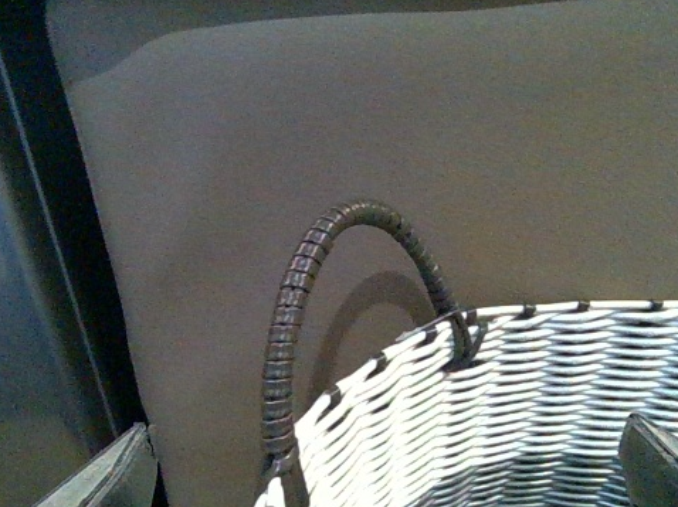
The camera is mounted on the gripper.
**Question:** Is the woven basket at [514, 415] still farther away than 10 in along the line the tool tip is pointing? Yes or no?
**Answer:** no

**Question:** Lateral offset direction of the woven basket at [514, 415] relative to the TCP: left or right?
**Answer:** Right, I think.

